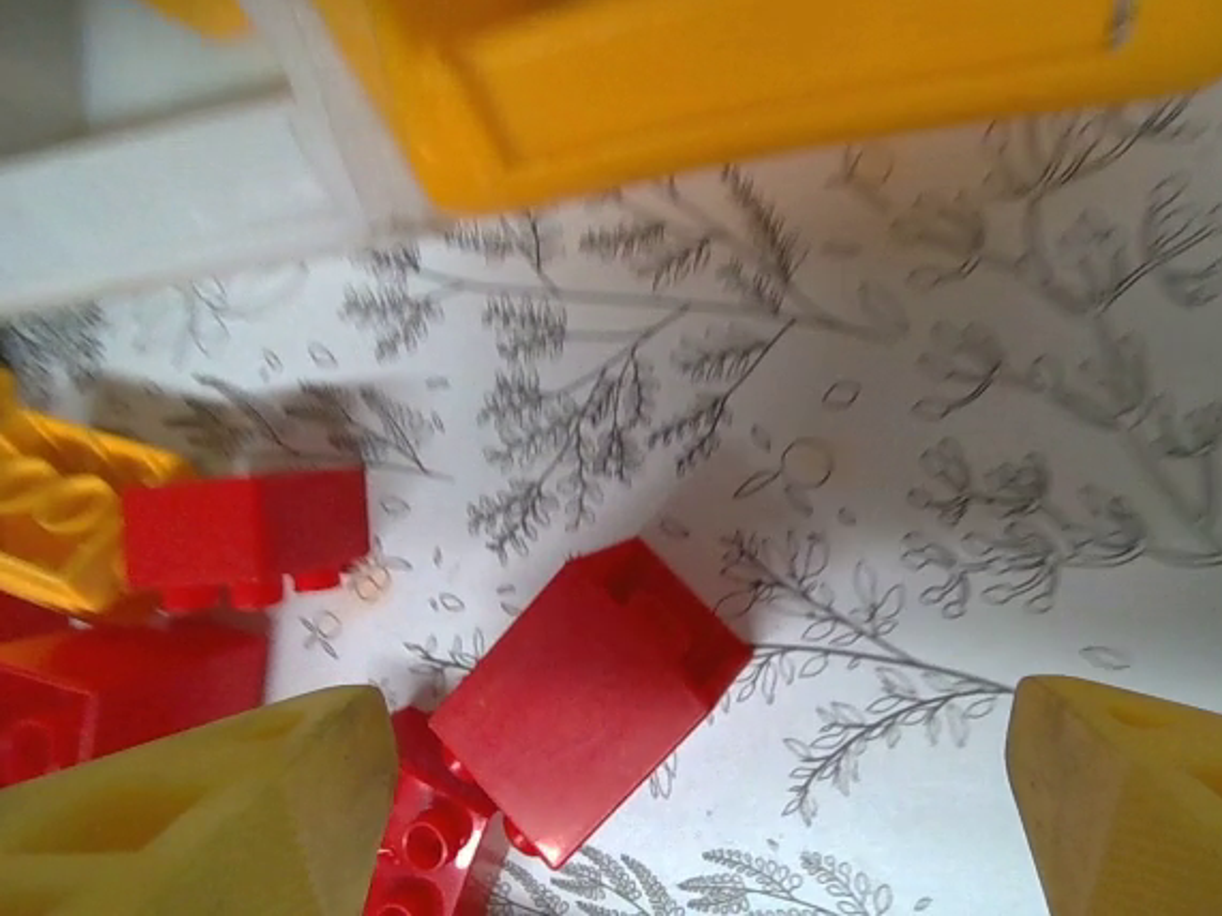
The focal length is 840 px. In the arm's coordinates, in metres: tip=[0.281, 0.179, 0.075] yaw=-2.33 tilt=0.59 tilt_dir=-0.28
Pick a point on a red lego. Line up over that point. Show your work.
Red lego: at (589, 692)
Where the gripper would land: (797, 622)
Offset right in the picture ≈ -0.026 m
Offset up in the picture ≈ -0.006 m
Picture right, in the arm's axes = (cos(yaw), sin(yaw)) = (cos(-2.33), sin(-2.33)) = (-0.688, -0.725)
Picture up, in the arm's axes = (-sin(yaw), cos(yaw)) = (0.725, -0.688)
Move = offset right * picture right + offset up * picture up = -0.026 * (-0.688, -0.725) + (-0.006) * (0.725, -0.688) = (0.014, 0.023) m
Target = tip + move = (0.281, 0.179) + (0.014, 0.023) = (0.295, 0.202) m
Distance to move = sqrt(0.014^2 + 0.023^2) = 0.027 m
Lined up before the move (within 0.02 m)? 0.027 >= 0.02, so no
